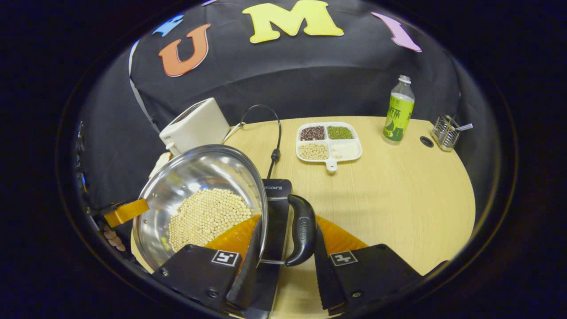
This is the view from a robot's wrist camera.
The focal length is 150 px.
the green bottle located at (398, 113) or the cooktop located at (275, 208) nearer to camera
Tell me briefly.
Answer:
It's the cooktop.
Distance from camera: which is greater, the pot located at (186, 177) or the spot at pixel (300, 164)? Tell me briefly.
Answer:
The spot at pixel (300, 164), by depth.
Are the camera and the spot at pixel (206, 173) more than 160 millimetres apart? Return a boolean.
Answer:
True
